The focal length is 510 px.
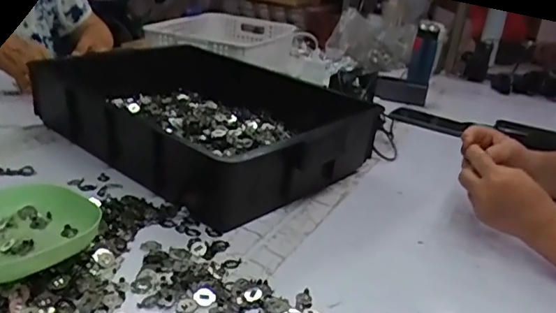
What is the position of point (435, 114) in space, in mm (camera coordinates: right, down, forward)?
(376, -99, 1222)

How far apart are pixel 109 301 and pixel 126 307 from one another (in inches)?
0.73

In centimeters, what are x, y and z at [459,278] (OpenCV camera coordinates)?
(20.5, 13.7, 57.6)

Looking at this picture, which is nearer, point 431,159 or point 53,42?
point 431,159

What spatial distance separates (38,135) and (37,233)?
1.232 feet

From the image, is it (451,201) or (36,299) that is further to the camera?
(451,201)

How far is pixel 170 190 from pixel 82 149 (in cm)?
23.0

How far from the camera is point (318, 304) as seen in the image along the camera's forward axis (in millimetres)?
508

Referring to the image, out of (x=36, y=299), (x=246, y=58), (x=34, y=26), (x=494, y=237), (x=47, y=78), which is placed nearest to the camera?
(x=36, y=299)

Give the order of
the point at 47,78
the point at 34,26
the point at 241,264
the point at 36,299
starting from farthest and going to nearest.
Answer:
the point at 34,26 > the point at 47,78 > the point at 241,264 > the point at 36,299

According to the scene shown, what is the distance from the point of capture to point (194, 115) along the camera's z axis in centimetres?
81.9

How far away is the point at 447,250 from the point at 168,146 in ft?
1.20

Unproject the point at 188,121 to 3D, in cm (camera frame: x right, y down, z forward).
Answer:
(-14.0, -5.4, 80.0)

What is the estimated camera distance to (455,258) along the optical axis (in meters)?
0.62

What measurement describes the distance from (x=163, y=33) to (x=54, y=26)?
17.76 inches

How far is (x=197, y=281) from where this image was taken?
517 mm

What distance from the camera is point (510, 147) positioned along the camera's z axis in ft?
2.24

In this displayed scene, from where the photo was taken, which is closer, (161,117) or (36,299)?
(36,299)

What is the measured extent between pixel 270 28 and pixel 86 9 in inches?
19.91

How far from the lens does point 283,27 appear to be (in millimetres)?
1357

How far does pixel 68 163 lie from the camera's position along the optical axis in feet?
2.49

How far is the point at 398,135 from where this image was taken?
1.01 metres

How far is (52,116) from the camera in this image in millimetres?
842
